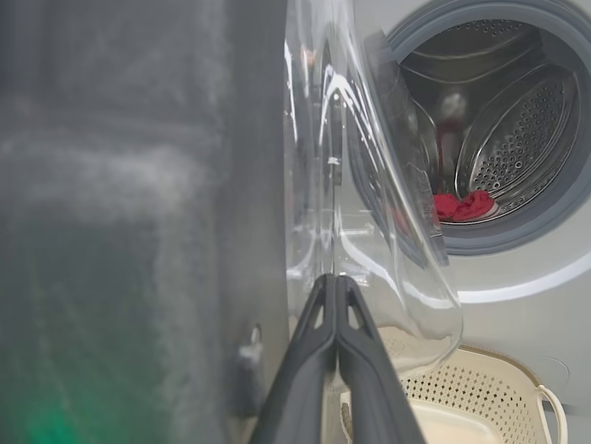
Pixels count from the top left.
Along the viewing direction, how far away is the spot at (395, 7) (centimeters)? I'd say 35.8 cm.
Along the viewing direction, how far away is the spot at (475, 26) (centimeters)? I'd say 37.8 cm.
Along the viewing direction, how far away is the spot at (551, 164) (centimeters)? I'd say 41.2 cm.
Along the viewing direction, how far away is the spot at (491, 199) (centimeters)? I'd say 46.9 cm.
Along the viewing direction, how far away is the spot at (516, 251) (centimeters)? I'd say 43.0 cm.
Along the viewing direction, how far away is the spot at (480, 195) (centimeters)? I'd say 47.1 cm.
